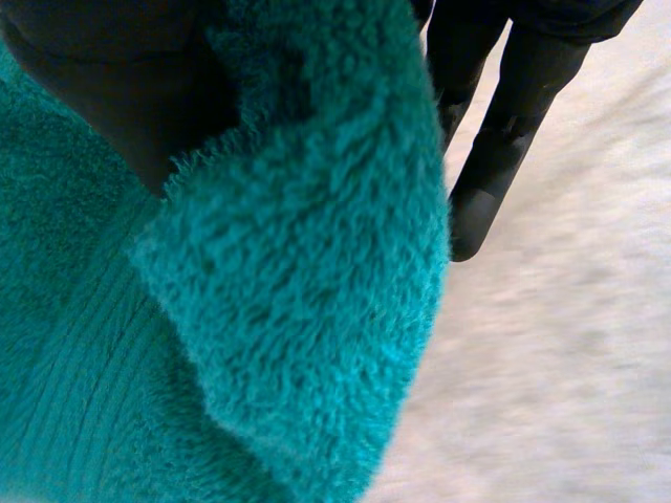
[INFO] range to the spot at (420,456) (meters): 0.52
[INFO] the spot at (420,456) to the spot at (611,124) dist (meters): 0.54
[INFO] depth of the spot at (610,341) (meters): 0.50
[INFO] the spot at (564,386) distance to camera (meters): 0.50
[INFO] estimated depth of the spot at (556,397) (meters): 0.50
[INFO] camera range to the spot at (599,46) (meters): 0.64
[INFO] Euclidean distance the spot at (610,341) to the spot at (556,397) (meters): 0.10
